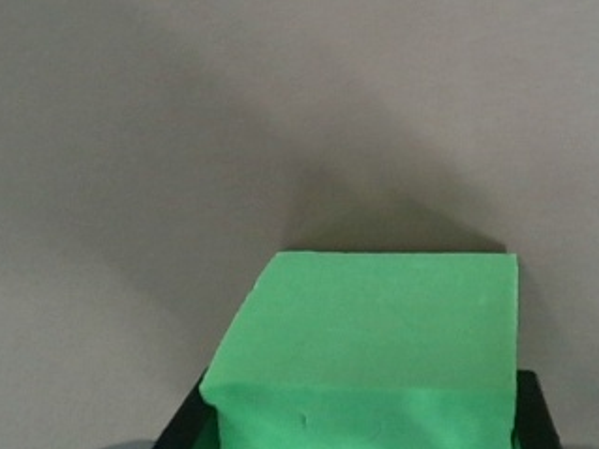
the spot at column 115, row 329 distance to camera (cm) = 21.5
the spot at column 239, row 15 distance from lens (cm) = 17.7
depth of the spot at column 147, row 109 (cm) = 19.1
